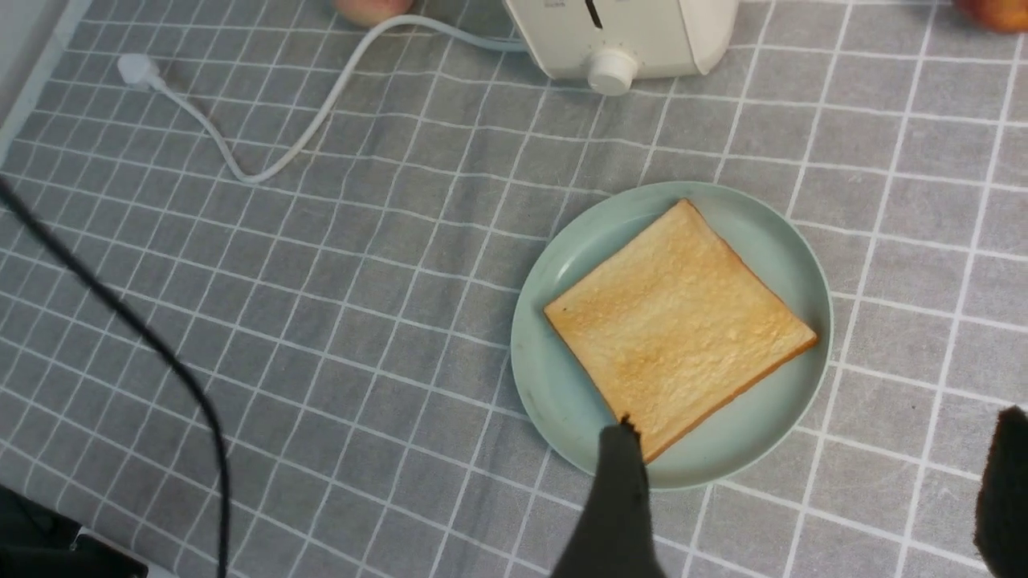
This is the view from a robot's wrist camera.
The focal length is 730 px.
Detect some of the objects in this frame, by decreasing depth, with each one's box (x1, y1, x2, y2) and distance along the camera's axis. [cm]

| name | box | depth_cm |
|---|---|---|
| white toaster | [504, 0, 739, 96] | 44.8 |
| light green plate | [512, 182, 834, 489] | 44.5 |
| toasted bread slice | [545, 201, 818, 462] | 39.8 |

